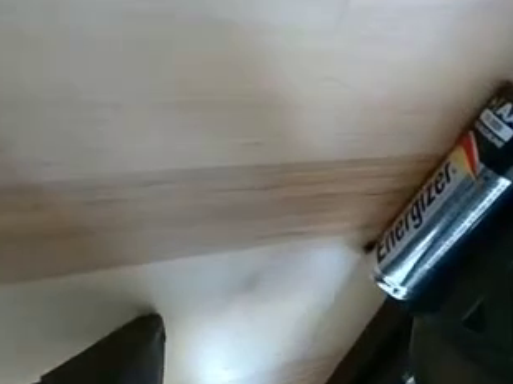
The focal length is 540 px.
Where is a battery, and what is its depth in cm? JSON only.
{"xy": [505, 141], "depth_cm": 10.2}
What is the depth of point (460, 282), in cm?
12.6
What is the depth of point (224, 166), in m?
0.082
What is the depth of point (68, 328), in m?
0.092
